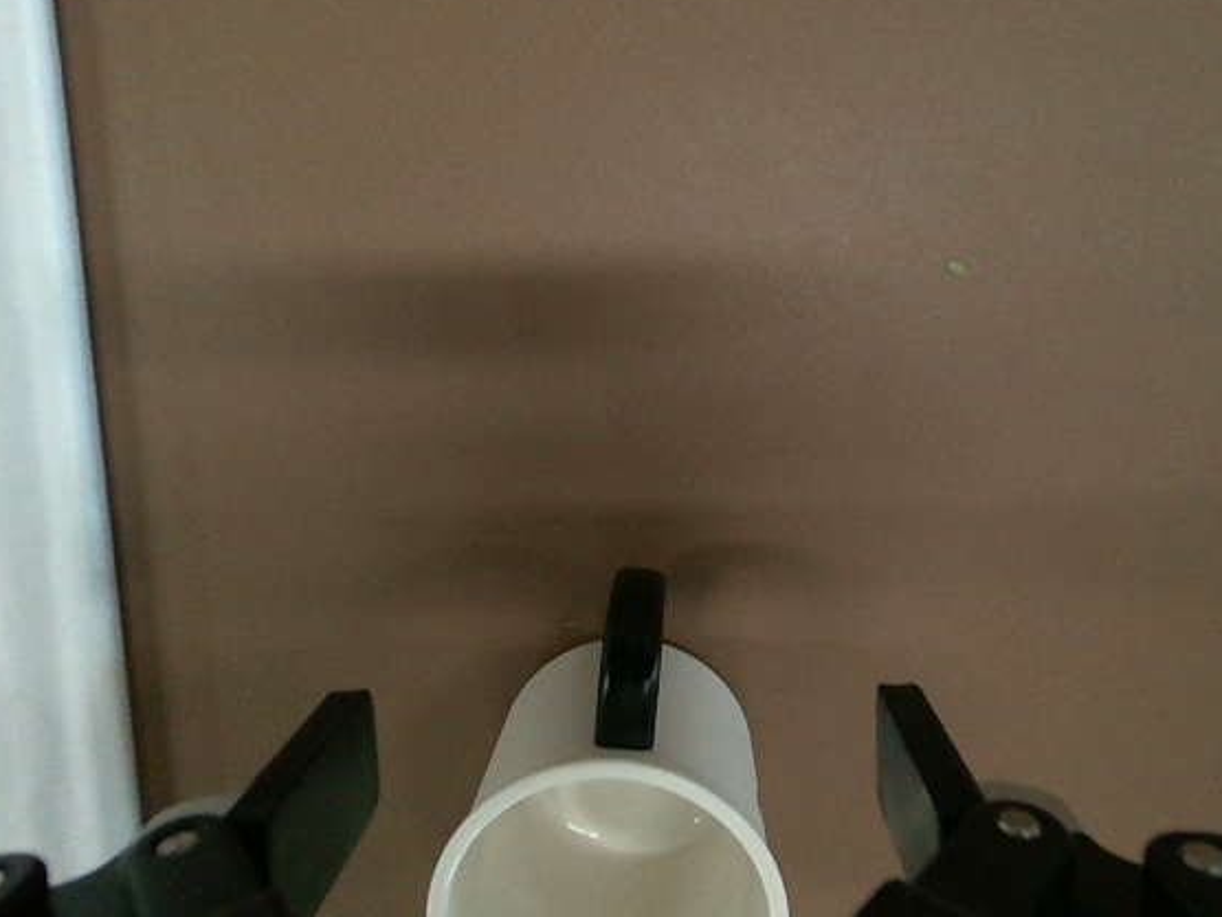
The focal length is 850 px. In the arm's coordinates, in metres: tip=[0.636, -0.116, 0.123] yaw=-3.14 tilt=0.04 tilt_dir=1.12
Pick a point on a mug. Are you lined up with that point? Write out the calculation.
Mug: pixel (612, 830)
Where the gripper would land: (652, 513)
Gap right in the picture ≈ -0.016 m
Gap up in the picture ≈ -0.116 m
Picture right, in the arm's axes = (cos(yaw), sin(yaw)) = (cos(-3.14), sin(-3.14)) = (-1.000, -0.002)
Picture up, in the arm's axes = (-sin(yaw), cos(yaw)) = (0.002, -1.000)
Move = gap right × picture right + gap up × picture up = -0.016 × (-1.000, -0.002) + (-0.116) × (0.002, -1.000) = (0.016, 0.116) m
Target = tip + move = (0.636, -0.116) + (0.016, 0.116) = (0.652, 0.000) m
Distance to move = √(0.016² + 0.116²) = 0.117 m
Lined up (within 0.02 m)? 0.117 ≥ 0.02, so no
